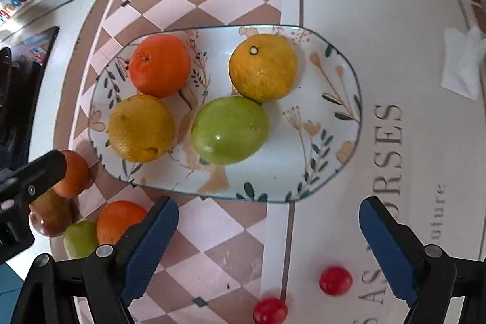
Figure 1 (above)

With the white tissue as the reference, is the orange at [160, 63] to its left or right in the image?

left

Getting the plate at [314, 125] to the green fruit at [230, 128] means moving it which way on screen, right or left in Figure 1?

left

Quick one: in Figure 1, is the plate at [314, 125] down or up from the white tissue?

down

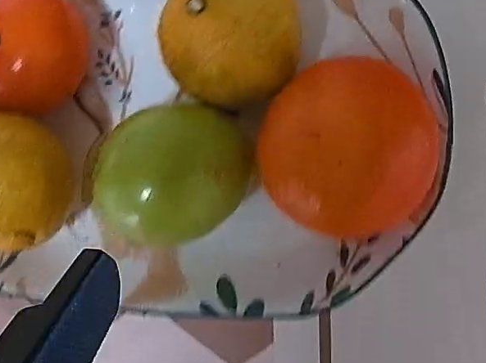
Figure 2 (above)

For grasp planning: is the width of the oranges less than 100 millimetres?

yes

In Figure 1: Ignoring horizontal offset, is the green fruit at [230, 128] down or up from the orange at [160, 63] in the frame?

down

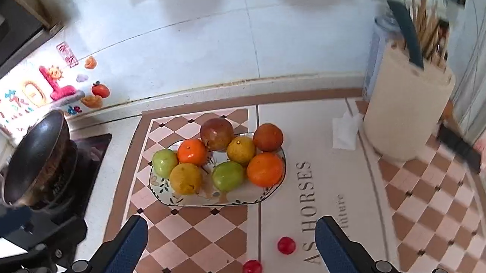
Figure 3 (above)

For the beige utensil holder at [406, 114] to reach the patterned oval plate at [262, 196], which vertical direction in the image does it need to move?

down

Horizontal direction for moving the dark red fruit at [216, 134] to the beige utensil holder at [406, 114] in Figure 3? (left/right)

right

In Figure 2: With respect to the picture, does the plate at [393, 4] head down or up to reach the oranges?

down

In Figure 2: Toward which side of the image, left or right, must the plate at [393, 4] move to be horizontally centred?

left

